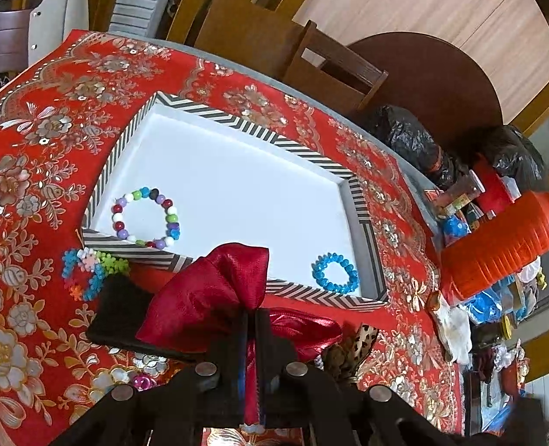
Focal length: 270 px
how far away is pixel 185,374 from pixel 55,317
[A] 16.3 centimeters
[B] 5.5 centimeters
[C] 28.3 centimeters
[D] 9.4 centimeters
[A]
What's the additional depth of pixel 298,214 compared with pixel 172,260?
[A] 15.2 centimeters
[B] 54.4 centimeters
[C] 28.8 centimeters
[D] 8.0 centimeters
[A]
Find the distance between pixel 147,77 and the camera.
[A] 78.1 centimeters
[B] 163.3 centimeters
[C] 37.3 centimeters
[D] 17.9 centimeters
[C]
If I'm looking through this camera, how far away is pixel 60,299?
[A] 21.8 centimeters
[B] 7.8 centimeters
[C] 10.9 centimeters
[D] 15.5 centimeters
[D]
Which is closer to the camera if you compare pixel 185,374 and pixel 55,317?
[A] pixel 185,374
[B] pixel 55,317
[A]
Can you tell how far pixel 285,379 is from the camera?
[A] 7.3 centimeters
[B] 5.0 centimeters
[A]
